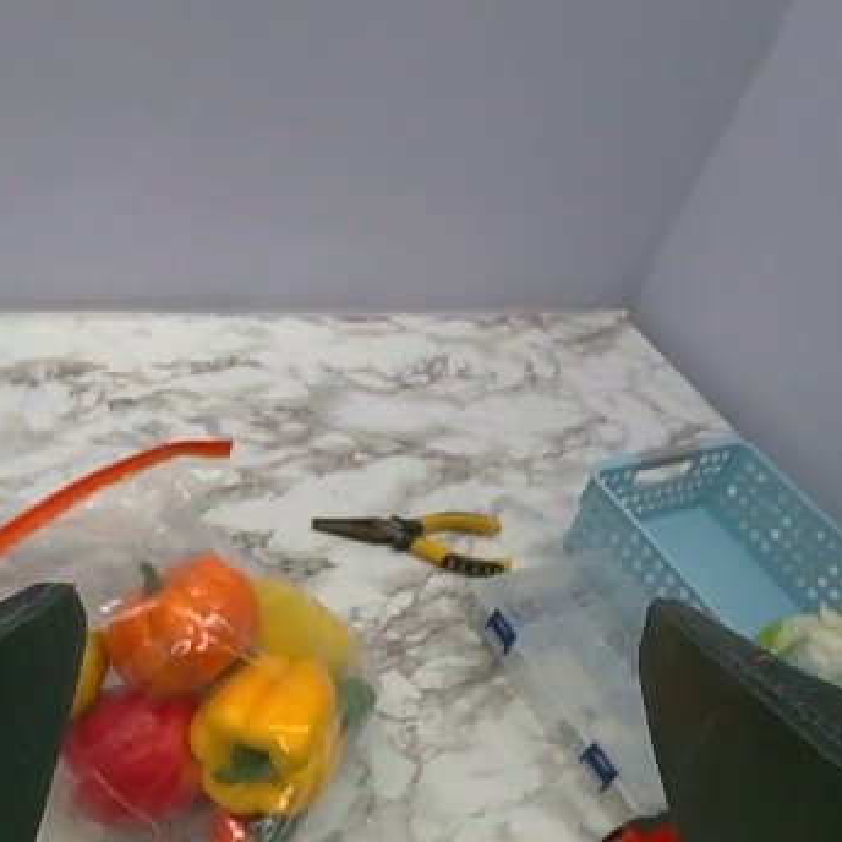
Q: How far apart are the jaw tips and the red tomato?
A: roughly 15.0in
